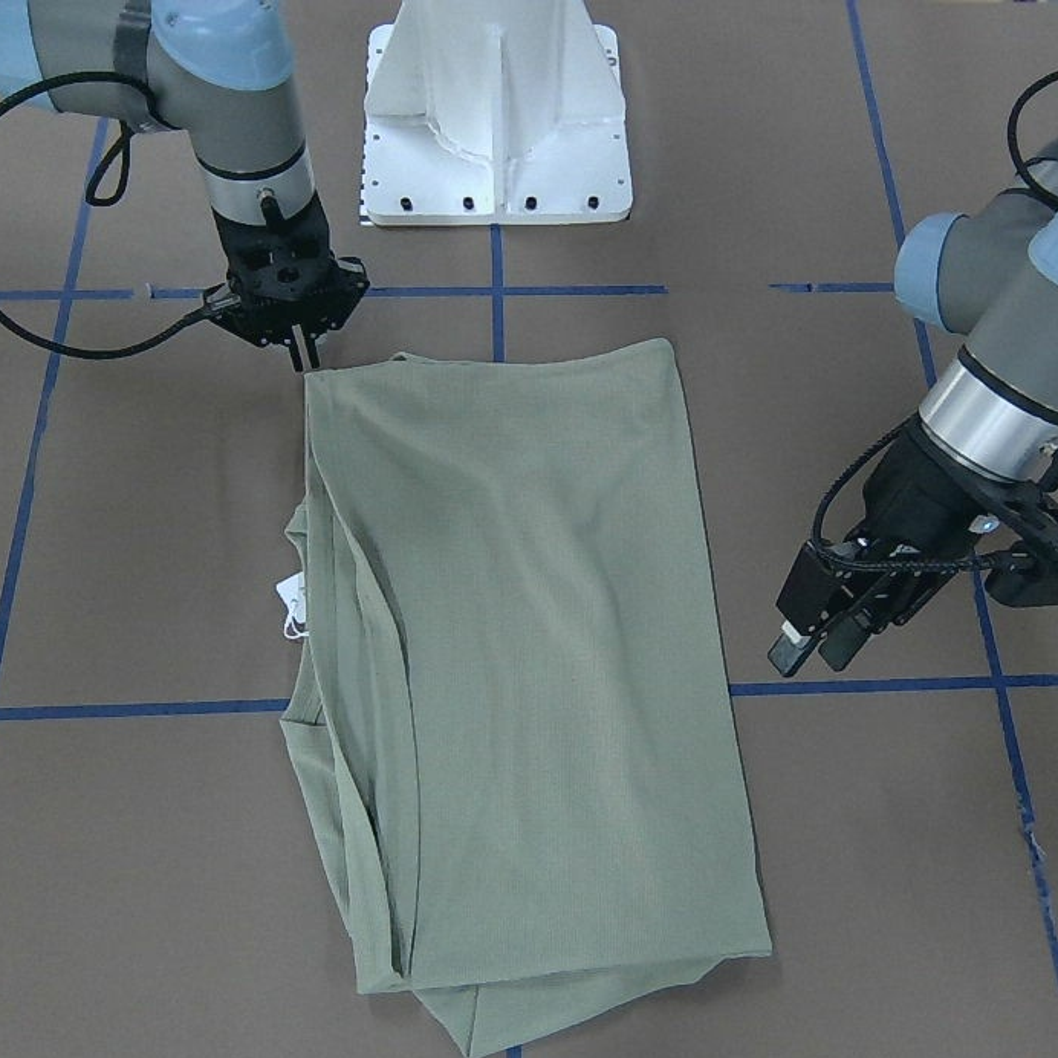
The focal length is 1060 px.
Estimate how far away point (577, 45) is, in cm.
99.0
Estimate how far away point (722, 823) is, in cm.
78.6
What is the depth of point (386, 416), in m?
0.915
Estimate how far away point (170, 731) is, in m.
0.809
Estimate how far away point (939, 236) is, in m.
0.711
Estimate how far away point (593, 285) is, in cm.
101.0
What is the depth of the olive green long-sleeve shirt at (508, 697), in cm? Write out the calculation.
True span ≈ 35.3 cm
Endpoints: (283, 730), (732, 664)
Apparent span = √((732 - 283)² + (730 - 664)²) = 454 px
Distance from the camera = focal length × true span / apparent span = 1060 × 35.3 / 454 = 82.4 cm
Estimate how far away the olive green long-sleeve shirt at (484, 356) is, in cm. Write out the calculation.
True span ≈ 31.9 cm
Endpoints: (306, 372), (662, 340)
Apparent span = √((662 - 306)² + (372 - 340)²) = 357 px
Distance from the camera = focal length × true span / apparent span = 1060 × 31.9 / 357 = 94.7 cm
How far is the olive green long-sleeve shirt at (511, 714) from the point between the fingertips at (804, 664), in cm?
23.6
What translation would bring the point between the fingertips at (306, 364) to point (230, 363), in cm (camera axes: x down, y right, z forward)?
-0.9, -7.9, 3.9
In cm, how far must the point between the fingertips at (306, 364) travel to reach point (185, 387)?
11.2
